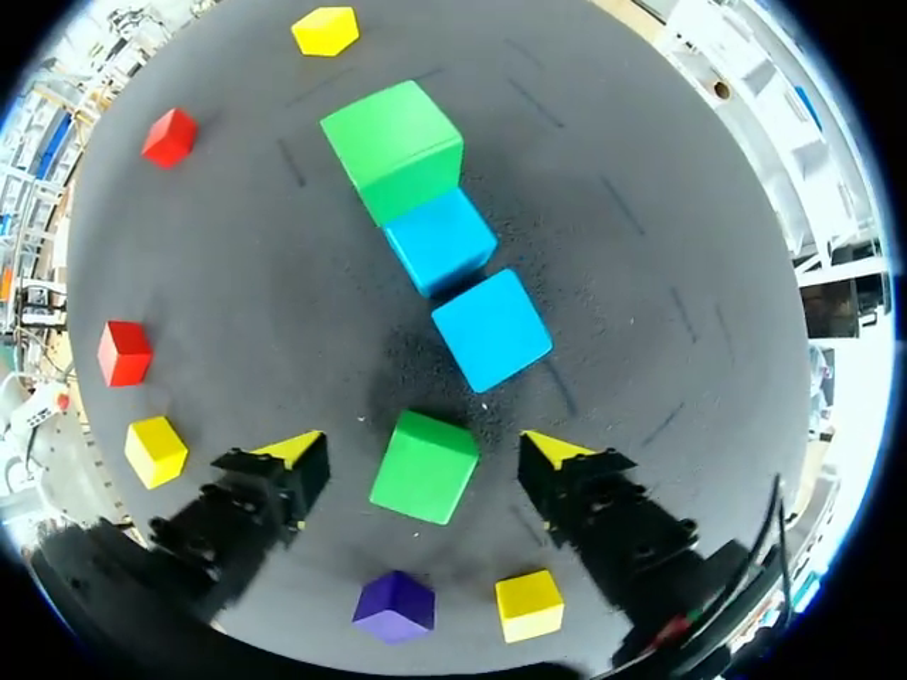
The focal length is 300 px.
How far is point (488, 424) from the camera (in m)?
0.12
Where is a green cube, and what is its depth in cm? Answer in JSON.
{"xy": [398, 148], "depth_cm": 6.5}
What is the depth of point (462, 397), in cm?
12.0
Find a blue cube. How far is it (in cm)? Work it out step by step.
Pixel: (492, 329)
Edges: (470, 289), (517, 371)
Apparent span = √((517 - 470)² + (371 - 289)²) = 95 px
Actual span ≈ 3.0 cm
Distance from the camera = focal length × actual span / apparent span = 300 × 3.0 / 95 = 9.5 cm
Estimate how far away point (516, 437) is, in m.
0.12
